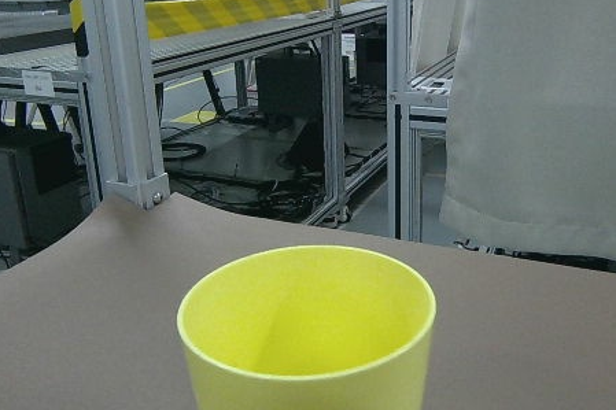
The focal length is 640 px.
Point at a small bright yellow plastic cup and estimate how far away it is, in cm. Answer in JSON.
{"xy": [347, 387], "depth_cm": 16.3}
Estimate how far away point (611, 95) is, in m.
0.908
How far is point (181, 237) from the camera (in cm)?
44.9
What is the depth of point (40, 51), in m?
1.541
